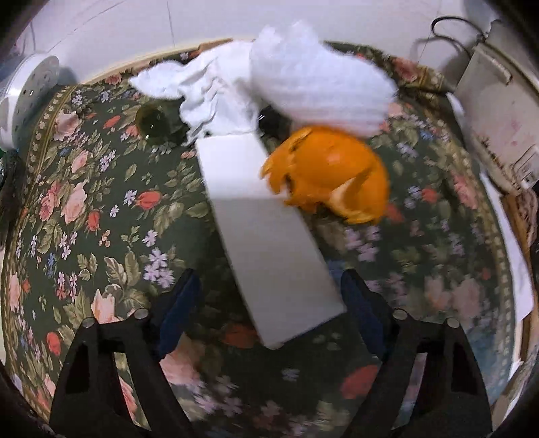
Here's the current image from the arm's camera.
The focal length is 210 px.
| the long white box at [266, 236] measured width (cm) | 4.9 |
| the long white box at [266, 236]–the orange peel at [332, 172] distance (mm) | 52 |
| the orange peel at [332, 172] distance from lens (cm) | 11.2 |
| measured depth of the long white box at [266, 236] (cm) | 11.9 |
